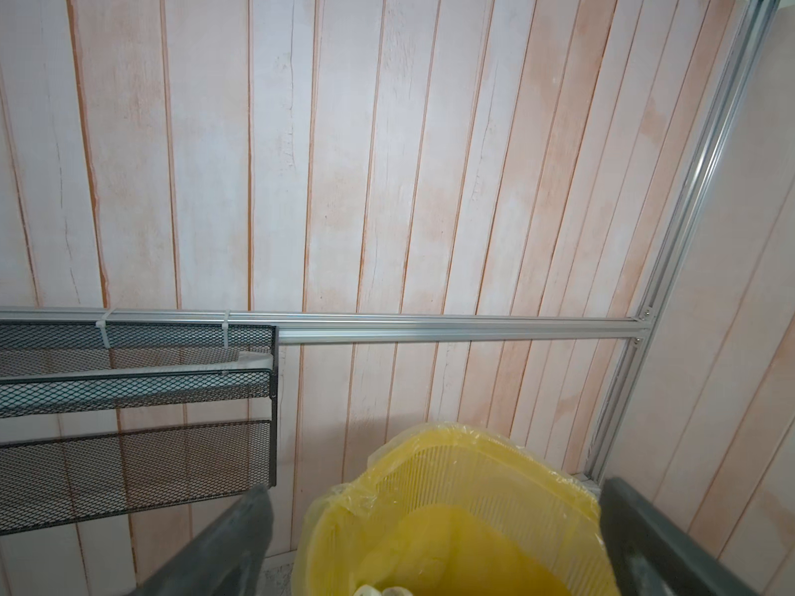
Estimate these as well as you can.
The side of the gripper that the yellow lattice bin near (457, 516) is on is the right.
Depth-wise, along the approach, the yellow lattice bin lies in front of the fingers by 195 mm.
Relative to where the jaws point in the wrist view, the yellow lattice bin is 316 mm down.
